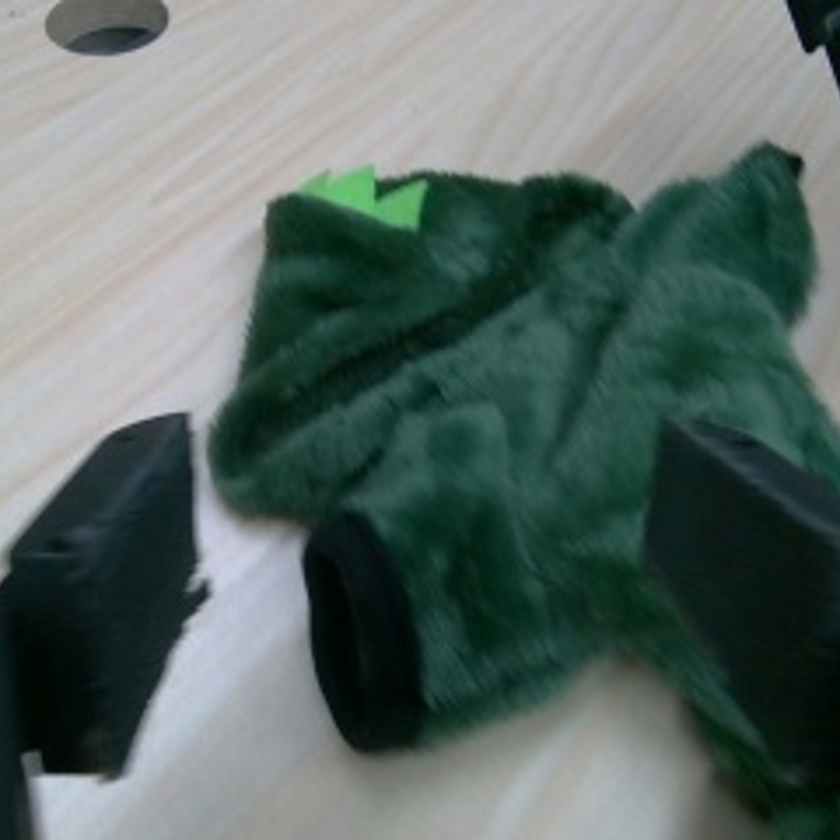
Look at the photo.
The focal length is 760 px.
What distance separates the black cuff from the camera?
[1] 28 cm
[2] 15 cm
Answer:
2
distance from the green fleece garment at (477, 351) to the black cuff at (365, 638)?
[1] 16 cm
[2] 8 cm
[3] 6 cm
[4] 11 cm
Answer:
2
